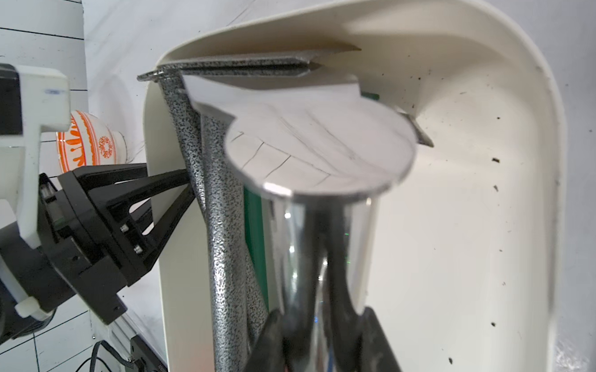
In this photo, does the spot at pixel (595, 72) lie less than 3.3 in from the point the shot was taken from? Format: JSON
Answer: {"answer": false}
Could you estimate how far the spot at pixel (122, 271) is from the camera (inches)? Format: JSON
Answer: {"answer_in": 8.7}
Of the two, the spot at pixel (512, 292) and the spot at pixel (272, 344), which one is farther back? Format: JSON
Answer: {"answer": "spot at pixel (512, 292)"}
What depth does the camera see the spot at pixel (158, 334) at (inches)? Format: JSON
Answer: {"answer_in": 18.9}
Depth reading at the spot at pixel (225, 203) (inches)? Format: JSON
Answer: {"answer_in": 7.3}
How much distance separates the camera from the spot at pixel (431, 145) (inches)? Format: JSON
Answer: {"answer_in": 6.8}
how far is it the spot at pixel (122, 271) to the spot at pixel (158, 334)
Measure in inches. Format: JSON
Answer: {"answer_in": 12.2}
